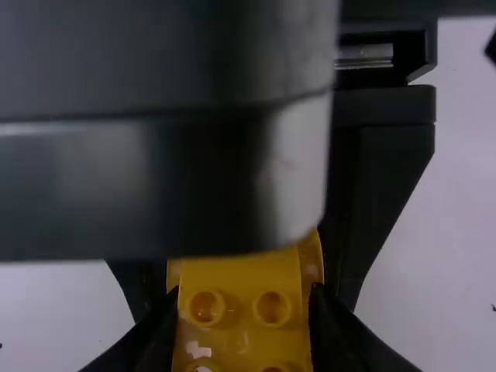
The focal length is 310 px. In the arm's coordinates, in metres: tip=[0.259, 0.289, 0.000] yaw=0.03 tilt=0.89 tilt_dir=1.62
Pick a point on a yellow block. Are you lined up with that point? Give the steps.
Yellow block: pixel (243, 304)
Where the gripper would land if lowered vertically: (251, 301)
Offset right in the image ≈ -0.002 m
Offset up in the image ≈ -0.002 m
Image right, in the arm's axes = (cos(yaw), sin(yaw)) = (cos(0.03), sin(0.03)) = (1.000, 0.030)
Image up, in the arm's axes = (-sin(yaw), cos(yaw)) = (-0.030, 1.000)
Move = offset right × image right + offset up × image up = -0.002 × (1.000, 0.030) + (-0.002) × (-0.030, 1.000) = (-0.002, -0.002) m
New position = tip + move = (0.259, 0.289) + (-0.002, -0.002) = (0.257, 0.287) m
Distance to move = √((-0.002)² + (-0.002)²) = 0.003 m
Lined up (within 0.02 m)? 0.003 < 0.02, so yes
